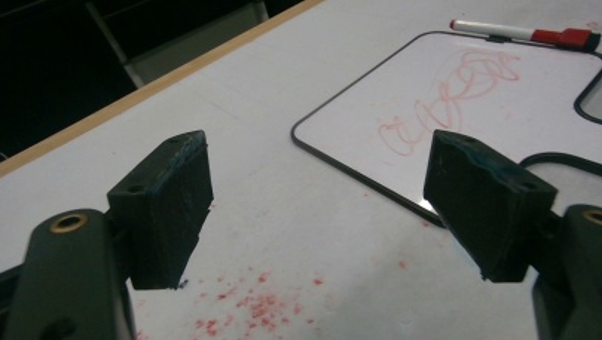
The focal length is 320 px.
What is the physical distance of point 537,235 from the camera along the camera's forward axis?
7.5cm

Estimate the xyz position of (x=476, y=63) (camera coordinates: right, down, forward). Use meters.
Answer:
(0.150, -0.092, 0.275)

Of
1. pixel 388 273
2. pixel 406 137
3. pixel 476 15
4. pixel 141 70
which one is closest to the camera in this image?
pixel 388 273

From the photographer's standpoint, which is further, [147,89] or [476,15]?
[147,89]

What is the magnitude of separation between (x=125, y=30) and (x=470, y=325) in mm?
1692

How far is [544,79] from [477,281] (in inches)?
7.09

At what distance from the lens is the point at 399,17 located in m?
0.39

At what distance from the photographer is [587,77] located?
0.759 ft

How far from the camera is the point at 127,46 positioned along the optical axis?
1.45m

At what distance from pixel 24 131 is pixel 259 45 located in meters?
1.53

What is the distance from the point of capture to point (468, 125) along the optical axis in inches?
8.73

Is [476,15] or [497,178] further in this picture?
[476,15]

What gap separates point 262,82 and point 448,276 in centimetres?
26.2

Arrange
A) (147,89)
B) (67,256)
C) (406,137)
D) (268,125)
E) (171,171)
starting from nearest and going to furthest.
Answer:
(67,256), (171,171), (406,137), (268,125), (147,89)

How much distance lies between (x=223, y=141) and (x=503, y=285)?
0.22 meters

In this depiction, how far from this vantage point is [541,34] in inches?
10.73

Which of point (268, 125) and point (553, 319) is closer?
point (553, 319)

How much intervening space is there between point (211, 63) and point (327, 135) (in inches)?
9.56

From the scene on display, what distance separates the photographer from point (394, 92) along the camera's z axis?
0.27 m

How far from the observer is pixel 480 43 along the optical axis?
296 mm

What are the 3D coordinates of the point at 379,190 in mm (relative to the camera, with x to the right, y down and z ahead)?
(49, 13, 202)

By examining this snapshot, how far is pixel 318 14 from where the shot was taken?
452 mm

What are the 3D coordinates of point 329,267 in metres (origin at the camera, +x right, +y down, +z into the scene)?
(0.015, 0.053, 0.173)
